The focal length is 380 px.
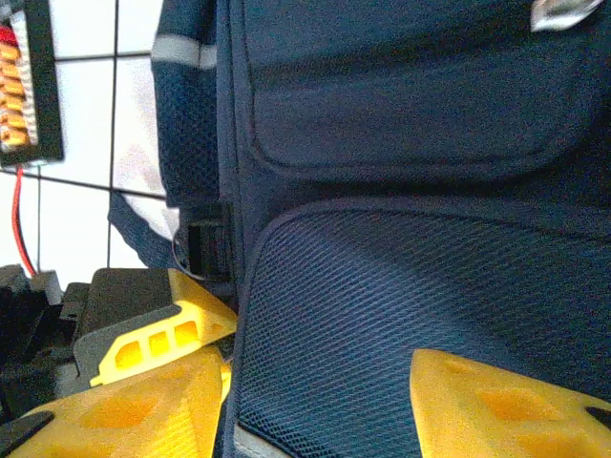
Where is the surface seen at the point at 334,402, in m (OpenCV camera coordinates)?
(0.010, 0.056, 0.125)

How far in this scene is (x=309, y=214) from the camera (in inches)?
4.98

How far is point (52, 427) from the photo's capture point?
0.199 ft

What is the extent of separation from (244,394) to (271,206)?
0.073m

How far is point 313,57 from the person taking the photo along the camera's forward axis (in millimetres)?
129

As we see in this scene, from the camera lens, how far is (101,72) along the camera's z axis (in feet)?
0.948

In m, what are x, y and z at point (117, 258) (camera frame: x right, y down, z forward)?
(-0.149, 0.020, 0.298)

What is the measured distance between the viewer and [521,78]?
0.100m

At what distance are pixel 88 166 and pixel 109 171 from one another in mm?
27

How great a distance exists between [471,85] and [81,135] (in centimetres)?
30.7

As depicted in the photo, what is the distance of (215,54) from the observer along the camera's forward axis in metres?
0.181

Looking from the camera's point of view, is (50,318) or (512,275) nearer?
(512,275)

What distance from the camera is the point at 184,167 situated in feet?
0.620

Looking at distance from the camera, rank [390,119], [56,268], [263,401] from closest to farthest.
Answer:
[390,119]
[263,401]
[56,268]

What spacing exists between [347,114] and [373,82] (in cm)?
1.3

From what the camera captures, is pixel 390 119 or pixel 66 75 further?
pixel 66 75

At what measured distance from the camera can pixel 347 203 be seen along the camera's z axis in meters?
0.121
